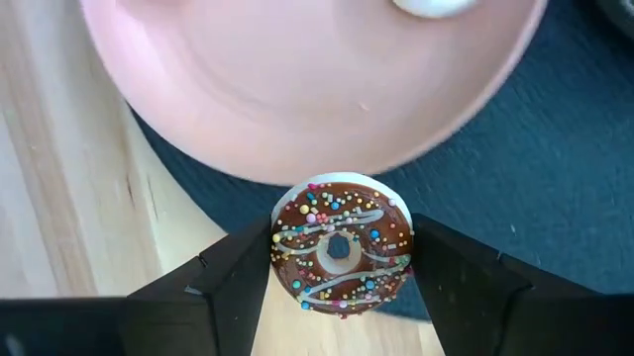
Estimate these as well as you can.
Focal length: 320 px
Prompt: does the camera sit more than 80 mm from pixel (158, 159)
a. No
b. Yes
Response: b

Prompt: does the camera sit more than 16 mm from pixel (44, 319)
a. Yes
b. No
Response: a

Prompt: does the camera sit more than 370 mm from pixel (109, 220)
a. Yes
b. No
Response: b

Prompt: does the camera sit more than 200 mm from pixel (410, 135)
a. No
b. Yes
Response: a

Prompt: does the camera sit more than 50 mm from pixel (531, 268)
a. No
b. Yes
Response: b

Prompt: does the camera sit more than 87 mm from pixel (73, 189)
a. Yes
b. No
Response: a

